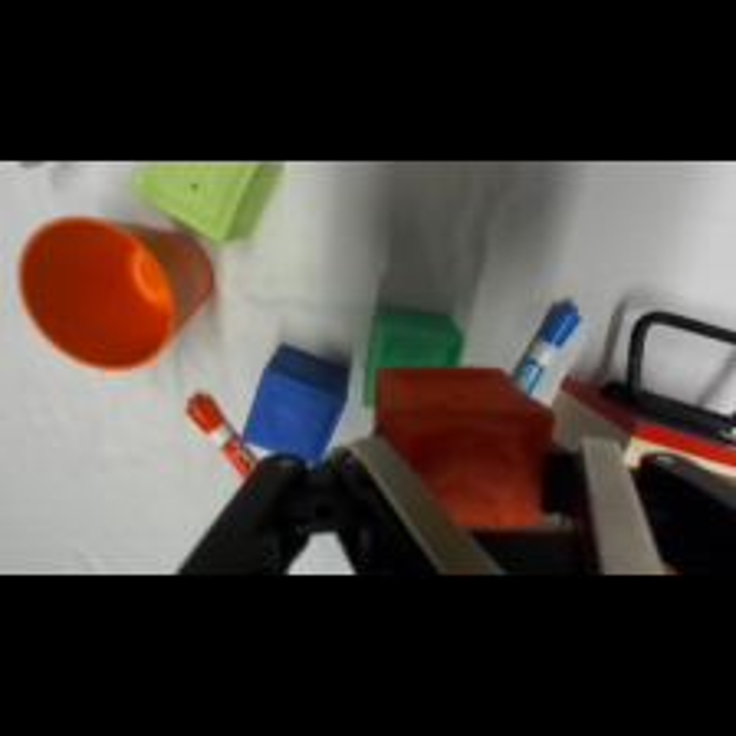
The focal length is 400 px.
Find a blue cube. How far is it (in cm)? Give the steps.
Location: (300, 399)
Endpoints: (258, 391), (336, 417)
Span in the image = sqrt((336 - 258)^2 + (417 - 391)^2) = 82 px
True span: about 5.3 cm
Depth = focal length * true span / span in the image = 400 * 5.3 / 82 = 25.9 cm
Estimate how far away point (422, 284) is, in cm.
27.6
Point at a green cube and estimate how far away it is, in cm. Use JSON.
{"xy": [225, 202], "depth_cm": 21.6}
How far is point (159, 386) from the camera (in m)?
0.310
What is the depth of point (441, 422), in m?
0.123
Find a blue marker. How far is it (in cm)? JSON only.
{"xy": [563, 320], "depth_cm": 26.9}
